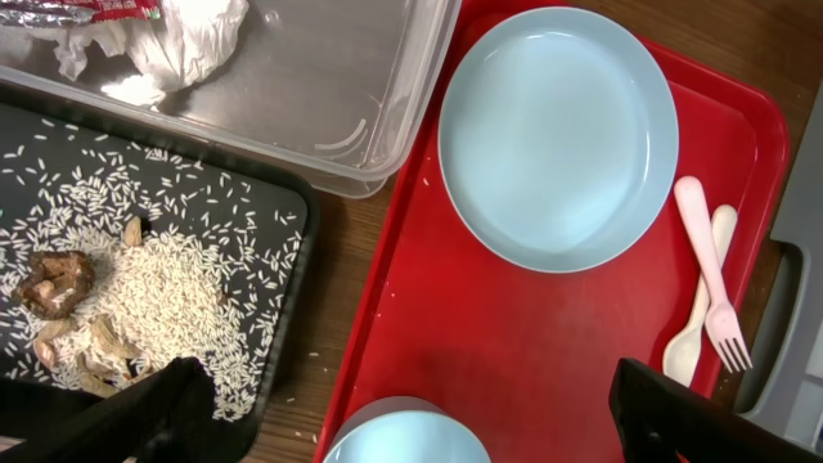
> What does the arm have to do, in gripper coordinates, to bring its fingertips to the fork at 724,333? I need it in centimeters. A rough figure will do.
Shift 25 cm to the right, 15 cm down and 19 cm forward.
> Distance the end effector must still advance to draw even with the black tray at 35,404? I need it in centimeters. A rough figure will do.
Estimated 11 cm.
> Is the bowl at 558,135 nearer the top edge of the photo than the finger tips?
Yes.
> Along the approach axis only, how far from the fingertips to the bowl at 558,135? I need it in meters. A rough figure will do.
The bowl at 558,135: 0.24 m.
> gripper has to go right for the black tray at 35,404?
No.
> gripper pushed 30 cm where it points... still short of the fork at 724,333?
No.
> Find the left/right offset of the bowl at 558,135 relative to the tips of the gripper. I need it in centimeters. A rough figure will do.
Looks like 11 cm to the right.
